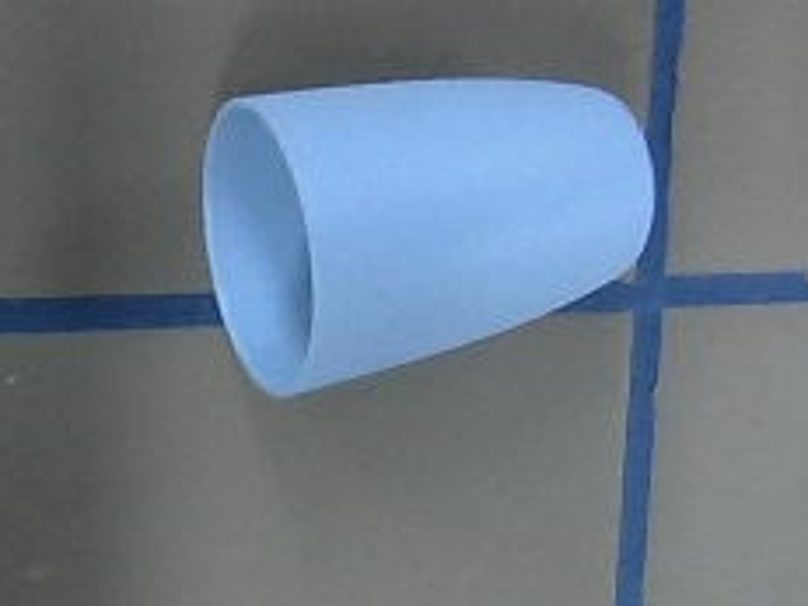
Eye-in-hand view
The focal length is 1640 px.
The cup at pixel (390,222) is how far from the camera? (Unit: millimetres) ~400 millimetres
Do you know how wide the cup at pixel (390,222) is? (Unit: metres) ~0.069 metres
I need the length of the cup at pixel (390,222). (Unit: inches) ~4.7 inches
